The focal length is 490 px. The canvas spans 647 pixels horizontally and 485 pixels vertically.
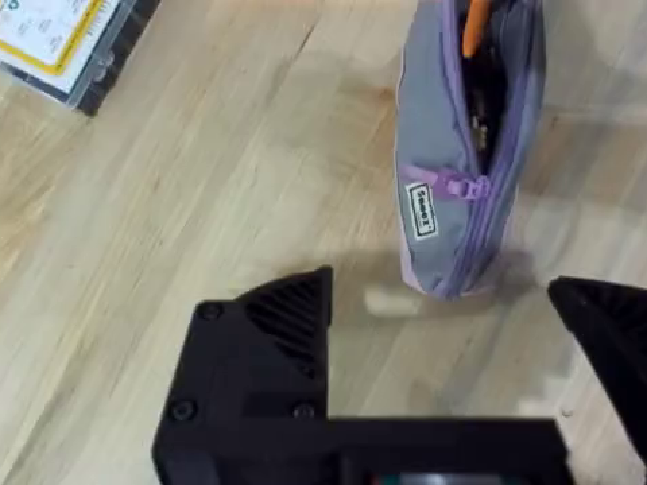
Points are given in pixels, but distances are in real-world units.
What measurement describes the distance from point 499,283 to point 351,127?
6.71 inches

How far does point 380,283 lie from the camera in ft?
1.26

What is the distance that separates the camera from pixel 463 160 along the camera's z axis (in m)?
0.30

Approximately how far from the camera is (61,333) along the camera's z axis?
0.42 meters

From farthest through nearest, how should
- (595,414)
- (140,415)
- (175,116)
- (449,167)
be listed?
(175,116)
(140,415)
(595,414)
(449,167)

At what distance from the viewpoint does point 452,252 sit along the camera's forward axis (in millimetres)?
316

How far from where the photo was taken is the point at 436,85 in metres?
0.33

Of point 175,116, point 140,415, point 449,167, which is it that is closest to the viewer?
point 449,167

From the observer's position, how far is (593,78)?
0.38 meters

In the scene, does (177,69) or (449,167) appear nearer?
(449,167)

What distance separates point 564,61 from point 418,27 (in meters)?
0.12

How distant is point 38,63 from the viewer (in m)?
0.41

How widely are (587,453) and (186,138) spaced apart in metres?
0.40

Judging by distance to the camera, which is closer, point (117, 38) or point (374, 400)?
point (374, 400)

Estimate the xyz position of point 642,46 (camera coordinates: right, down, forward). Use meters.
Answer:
(0.248, -0.152, 0.379)

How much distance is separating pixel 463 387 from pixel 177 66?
35.6cm

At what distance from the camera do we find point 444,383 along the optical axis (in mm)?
367

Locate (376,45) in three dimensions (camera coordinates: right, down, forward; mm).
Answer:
(44, -164, 409)

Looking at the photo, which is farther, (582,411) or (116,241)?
(116,241)

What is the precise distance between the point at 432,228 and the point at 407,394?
5.17 inches

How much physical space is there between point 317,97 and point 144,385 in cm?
27.6

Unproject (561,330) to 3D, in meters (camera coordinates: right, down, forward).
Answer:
(0.176, 0.065, 0.360)

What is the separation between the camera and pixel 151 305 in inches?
16.06
